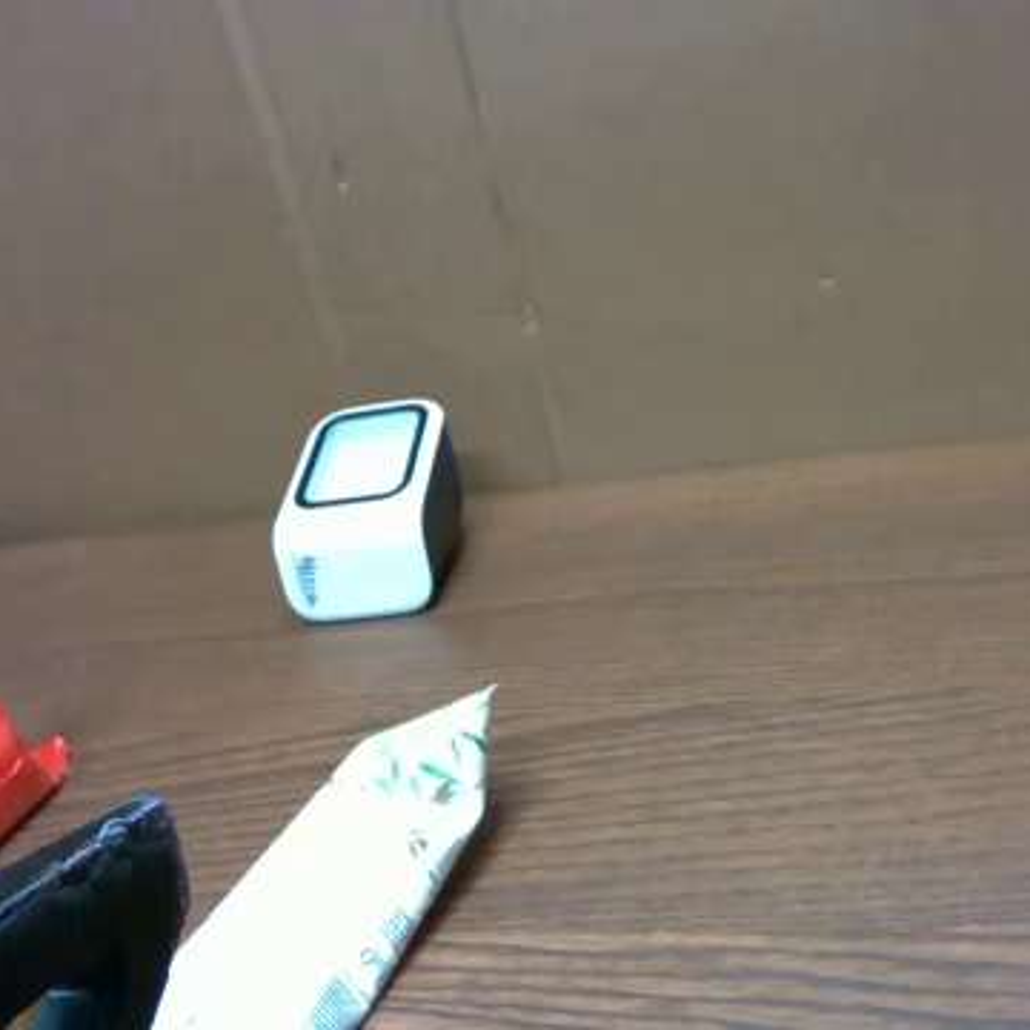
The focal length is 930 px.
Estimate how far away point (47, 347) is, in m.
0.677
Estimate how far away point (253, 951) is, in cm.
27.6
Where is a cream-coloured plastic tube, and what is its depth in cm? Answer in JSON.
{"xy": [287, 959], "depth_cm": 27.9}
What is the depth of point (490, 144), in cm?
56.4
